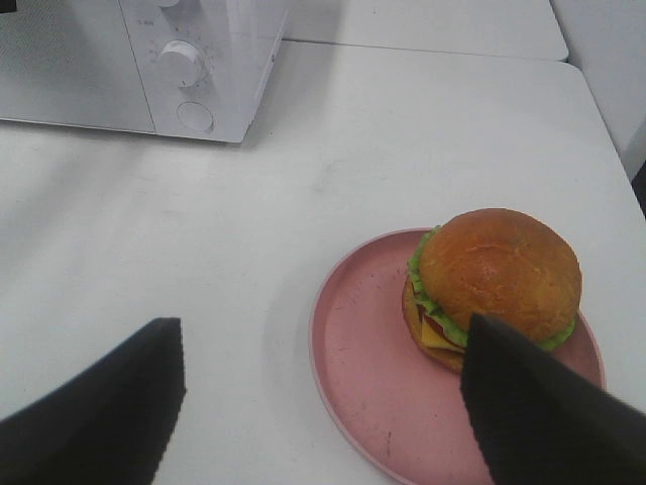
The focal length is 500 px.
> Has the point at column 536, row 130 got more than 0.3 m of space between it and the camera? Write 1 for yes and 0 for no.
1
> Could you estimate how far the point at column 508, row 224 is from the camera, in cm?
33.3 cm
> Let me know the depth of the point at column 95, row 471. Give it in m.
0.076 m
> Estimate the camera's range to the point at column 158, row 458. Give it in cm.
10.6 cm
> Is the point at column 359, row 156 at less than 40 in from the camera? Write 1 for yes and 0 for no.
1
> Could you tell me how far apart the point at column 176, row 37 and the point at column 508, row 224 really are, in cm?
31.9 cm
